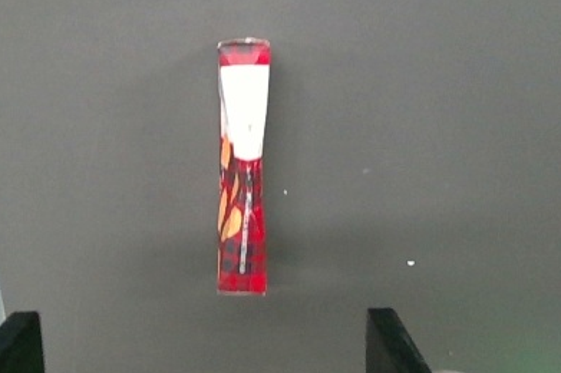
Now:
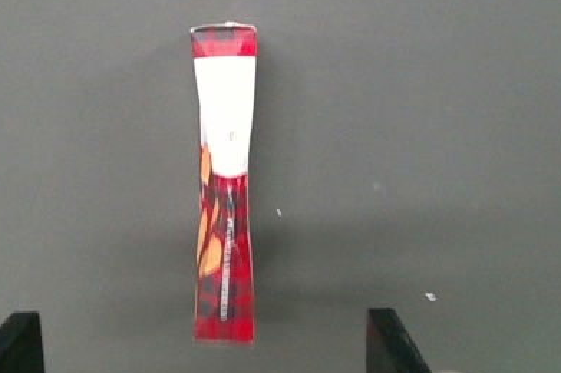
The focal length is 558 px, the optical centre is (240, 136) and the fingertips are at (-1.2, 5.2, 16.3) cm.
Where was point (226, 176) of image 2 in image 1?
[245, 159]
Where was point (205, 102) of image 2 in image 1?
[229, 101]
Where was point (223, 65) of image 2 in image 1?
[243, 72]
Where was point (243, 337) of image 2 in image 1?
[257, 289]
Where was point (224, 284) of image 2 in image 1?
[243, 245]
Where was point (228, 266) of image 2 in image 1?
[247, 230]
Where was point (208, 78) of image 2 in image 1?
[231, 82]
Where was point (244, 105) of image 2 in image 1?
[260, 104]
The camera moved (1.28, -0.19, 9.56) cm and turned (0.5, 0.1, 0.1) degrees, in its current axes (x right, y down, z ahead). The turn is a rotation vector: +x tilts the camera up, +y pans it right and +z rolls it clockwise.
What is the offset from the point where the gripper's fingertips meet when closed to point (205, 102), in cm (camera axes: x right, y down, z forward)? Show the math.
Match in image 1: (229, 101)
Lens distortion: small
With the camera's turn undone = (229, 101) rotated by (-0.5, -0.1, -0.1) degrees = (228, 106)
Disparity in x = 228 - 205 = 23 px
Pixels from centre = 228 - 240 = -12 px
Depth = (focal length × move right - pixels from centre × move ahead) / disparity = (558 × 1.28 - (-12) × 9.56) / 23 = (714.24 - (-114.72)) / 23 = 828.96 / 23 = 36.0 cm
Right of the camera = (x - centre x) × depth / focal length = (205 - 240) × 36.0 / 558 = -2.3 cm
Down from the camera = (y - centre y) × depth / focal length = (102 - 136) × 36.0 / 558 = -2.2 cm
Offset = (right, down, depth) - fingertips = (-2.3, -2.2, 36.0) - (-1.2, 5.2, 16.3) = (-1.1, -7.4, 19.7) cm
Between the fingers? no
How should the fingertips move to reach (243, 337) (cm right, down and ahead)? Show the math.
Match in image 1: (257, 289)
Lens distortion: small
With the camera's turn undone = (257, 289) rotated by (-0.5, -0.1, -0.1) degrees = (256, 294)
Disparity in y = 294 - 337 = -43 px
Pixels from centre = 294 - 136 = 158 px
Depth = (focal length × move down - pixels from centre × move ahead) / disparity = (558 × (-0.19) - 158 × 9.56) / (-43) = (-106.02 - 1510.48) / (-43) = -1616.5 / (-43) = 37.6 cm
Right of the camera = (x - centre x) × depth / focal length = (243 - 240) × 37.6 / 558 = 0.2 cm
Down from the camera = (y - centre y) × depth / focal length = (337 - 136) × 37.6 / 558 = 13.5 cm
Offset = (right, down, depth) - fingertips = (0.2, 13.5, 37.6) - (-1.2, 5.2, 16.3) = (1.4, 8.3, 21.3) cm
Between the fingers? no
